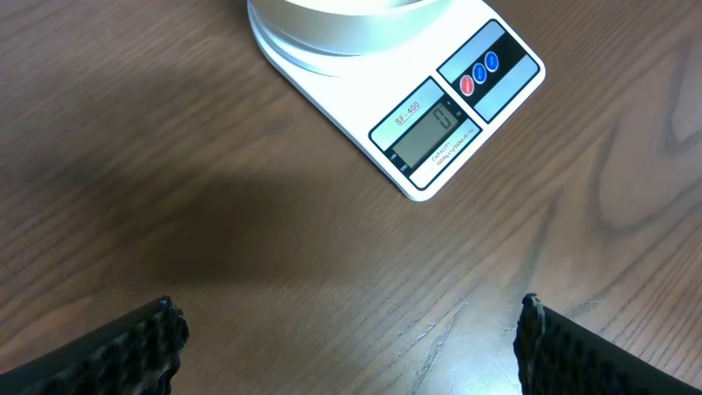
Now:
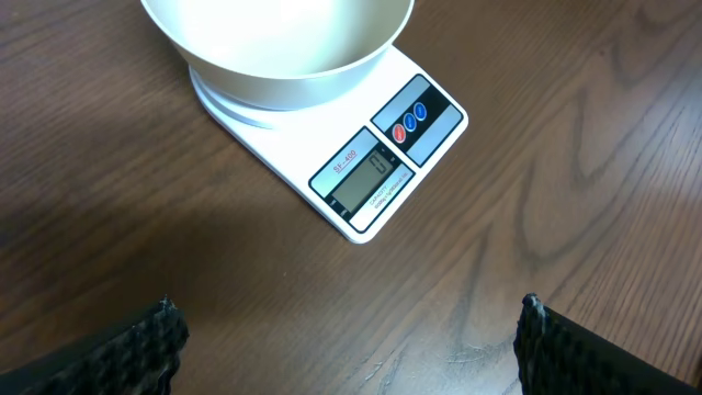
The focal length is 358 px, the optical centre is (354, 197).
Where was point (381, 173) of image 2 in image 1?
[445, 128]
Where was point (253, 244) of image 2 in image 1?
[309, 195]
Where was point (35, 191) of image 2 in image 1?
[104, 133]
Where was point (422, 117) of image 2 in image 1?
[494, 69]
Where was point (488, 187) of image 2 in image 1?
[562, 148]
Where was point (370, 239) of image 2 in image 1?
[429, 197]
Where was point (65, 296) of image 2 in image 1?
[133, 235]
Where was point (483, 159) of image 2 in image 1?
[558, 118]
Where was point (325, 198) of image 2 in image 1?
[385, 151]
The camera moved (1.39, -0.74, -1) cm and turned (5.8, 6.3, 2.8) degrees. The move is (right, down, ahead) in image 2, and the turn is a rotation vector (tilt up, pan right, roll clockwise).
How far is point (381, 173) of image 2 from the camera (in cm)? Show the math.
Match in image 1: (445, 128)
Lens distortion: small
Without the rotation = (445, 128) rotated by (-5.8, -6.3, -2.8) degrees = (401, 163)
Shift in x = 401 - 381 = 20 px
Pixels from centre = 401 - 354 = 47 px
Depth = (focal length * move right - pixels from centre * move ahead) / shift = (358 * 1.39 - 47 * (-1)) / 20 = (497.62 - (-47)) / 20 = 544.62 / 20 = 27.2 cm
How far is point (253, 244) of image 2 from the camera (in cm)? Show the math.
Match in image 1: (309, 195)
Lens distortion: small
Without the rotation = (309, 195) rotated by (-5.8, -6.3, -2.8) degrees = (269, 235)
Shift in x = 269 - 253 = 16 px
Pixels from centre = 269 - 354 = -85 px
Depth = (focal length * move right - pixels from centre * move ahead) / shift = (358 * 1.39 - (-85) * (-1)) / 16 = (497.62 - 85) / 16 = 412.62 / 16 = 25.8 cm
